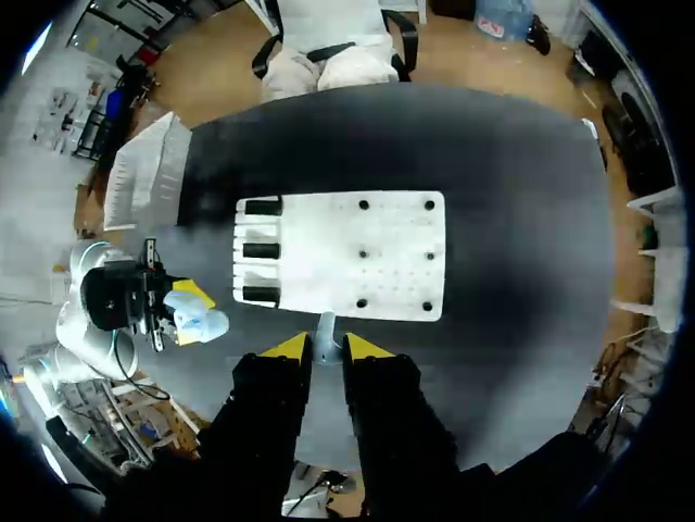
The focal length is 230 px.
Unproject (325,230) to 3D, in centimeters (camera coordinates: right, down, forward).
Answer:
(-1.2, -3.0, 29.4)

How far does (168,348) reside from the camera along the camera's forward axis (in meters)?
0.40

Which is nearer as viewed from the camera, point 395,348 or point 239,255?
point 395,348

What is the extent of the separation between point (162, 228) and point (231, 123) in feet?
0.90

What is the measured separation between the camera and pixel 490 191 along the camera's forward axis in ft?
0.80

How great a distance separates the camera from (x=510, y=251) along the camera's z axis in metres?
0.23

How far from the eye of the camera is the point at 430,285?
0.26 metres

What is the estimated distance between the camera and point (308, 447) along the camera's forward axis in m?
0.31

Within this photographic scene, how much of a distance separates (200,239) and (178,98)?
233.5 centimetres

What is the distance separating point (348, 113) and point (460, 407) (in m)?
0.47

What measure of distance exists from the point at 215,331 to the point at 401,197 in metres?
0.25

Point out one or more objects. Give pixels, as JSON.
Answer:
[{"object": "small pale earbud", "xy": [326, 326]}]

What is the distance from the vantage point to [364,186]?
0.29m

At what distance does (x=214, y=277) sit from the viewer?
354mm

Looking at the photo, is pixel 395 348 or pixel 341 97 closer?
pixel 395 348

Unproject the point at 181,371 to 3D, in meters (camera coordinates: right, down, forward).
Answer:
(-0.352, 0.271, 0.391)

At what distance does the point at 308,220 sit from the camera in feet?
0.98
